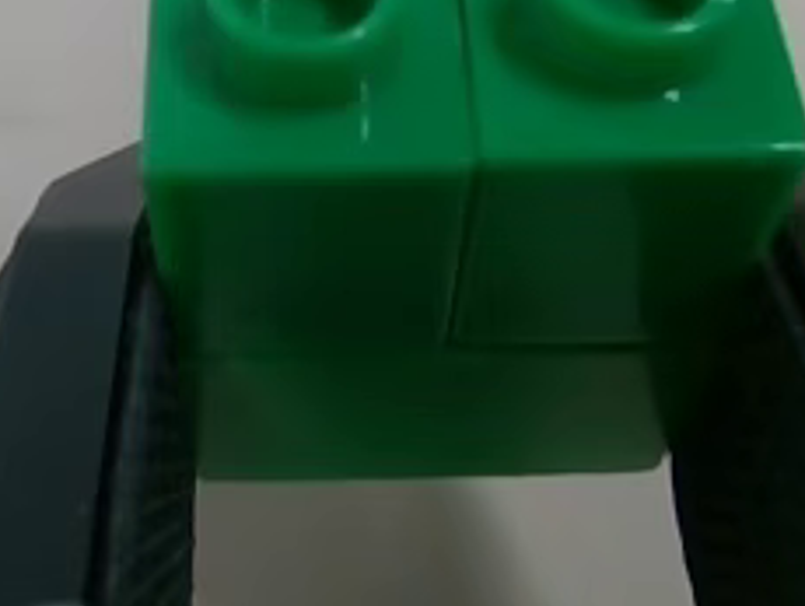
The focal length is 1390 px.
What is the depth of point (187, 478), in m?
0.085
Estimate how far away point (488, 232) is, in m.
0.071
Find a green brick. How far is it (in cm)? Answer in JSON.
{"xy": [645, 138], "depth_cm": 6.8}
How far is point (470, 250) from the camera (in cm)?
7.2
